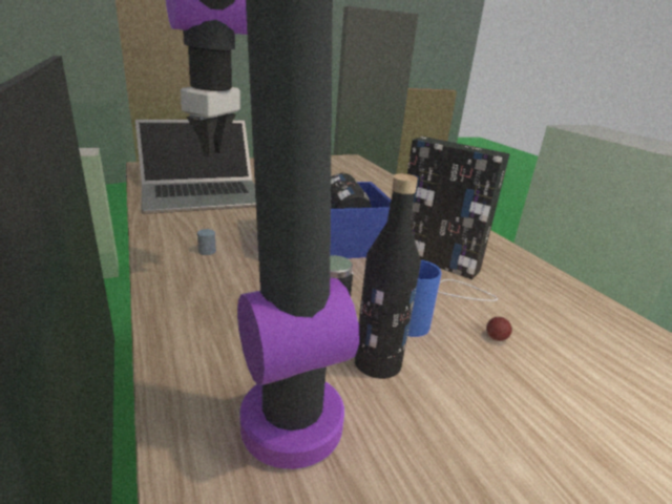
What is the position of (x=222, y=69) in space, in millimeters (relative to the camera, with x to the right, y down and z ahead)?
(-175, -280, 665)

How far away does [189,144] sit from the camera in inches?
54.40

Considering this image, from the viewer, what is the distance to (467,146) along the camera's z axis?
35.44 inches

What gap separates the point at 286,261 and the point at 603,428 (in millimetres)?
506

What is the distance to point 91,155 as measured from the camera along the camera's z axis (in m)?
1.971

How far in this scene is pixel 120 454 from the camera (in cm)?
134.2

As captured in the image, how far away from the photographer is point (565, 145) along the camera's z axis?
2.248 meters

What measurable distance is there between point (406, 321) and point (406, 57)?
1.825 meters

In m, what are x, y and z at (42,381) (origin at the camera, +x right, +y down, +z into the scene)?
(-0.466, 0.206, 0.688)

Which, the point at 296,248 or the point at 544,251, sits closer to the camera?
the point at 296,248

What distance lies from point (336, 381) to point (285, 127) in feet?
1.307

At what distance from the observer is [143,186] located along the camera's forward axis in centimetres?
130.1

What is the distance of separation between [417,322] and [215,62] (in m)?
0.524

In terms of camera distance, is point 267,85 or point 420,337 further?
point 420,337

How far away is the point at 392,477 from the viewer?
506 mm

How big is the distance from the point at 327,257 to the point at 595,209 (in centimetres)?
213.6

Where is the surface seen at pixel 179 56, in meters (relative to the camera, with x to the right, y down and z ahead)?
(-0.680, -0.848, 1.878)

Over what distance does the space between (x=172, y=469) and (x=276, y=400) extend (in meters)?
0.142

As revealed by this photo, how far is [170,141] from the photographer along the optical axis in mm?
1363

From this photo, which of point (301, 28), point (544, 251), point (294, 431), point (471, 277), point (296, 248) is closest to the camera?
point (301, 28)

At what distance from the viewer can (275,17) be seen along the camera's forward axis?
0.355m

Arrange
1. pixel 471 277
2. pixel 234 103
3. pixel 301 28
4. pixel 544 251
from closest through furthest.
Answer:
pixel 301 28, pixel 234 103, pixel 471 277, pixel 544 251
